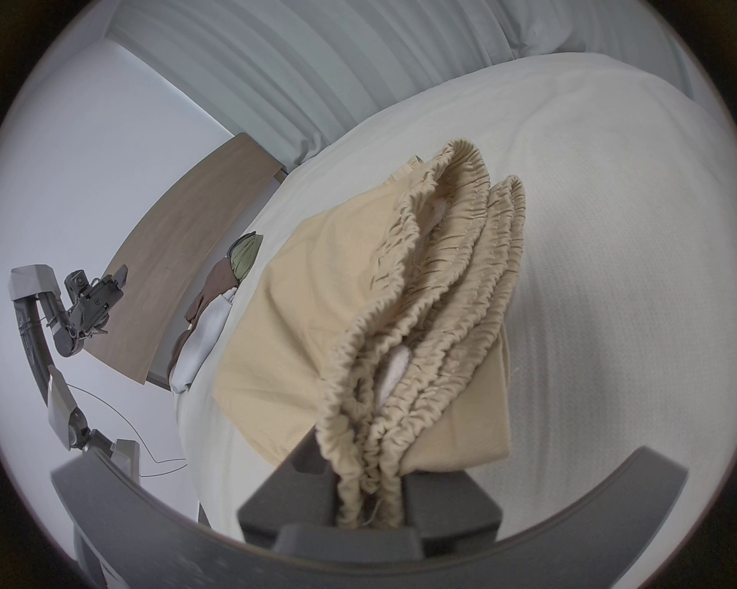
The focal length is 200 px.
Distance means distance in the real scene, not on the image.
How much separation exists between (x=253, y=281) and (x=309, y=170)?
61.5cm

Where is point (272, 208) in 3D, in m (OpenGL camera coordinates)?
(-0.392, 0.355, -0.732)

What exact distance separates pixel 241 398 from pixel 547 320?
7.39 inches

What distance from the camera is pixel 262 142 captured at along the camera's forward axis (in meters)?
1.002

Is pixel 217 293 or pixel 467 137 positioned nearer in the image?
pixel 467 137

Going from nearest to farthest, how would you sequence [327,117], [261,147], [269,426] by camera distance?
1. [269,426]
2. [327,117]
3. [261,147]

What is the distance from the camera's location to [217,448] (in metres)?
0.172

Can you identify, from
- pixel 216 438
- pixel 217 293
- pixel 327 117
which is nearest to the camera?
pixel 216 438

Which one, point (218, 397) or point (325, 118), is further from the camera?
point (325, 118)

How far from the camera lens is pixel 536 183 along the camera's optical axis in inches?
3.96

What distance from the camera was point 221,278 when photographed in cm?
46.3

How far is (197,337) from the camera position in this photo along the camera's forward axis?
0.372m

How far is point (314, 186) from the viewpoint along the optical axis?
1.614 ft

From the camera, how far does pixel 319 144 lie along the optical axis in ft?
3.437

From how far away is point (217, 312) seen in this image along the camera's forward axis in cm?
38.5

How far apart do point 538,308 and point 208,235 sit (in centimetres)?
120.9

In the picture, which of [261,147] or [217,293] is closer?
[217,293]

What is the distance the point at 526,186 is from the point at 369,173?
0.248m

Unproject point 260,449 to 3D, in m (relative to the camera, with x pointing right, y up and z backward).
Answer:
(-0.077, -0.110, -0.109)

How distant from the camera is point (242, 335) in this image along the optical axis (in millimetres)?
157

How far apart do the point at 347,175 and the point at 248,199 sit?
99.1 centimetres

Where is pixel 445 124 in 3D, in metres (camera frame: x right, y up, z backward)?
(0.126, 0.277, -0.248)

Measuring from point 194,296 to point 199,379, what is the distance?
0.665 metres
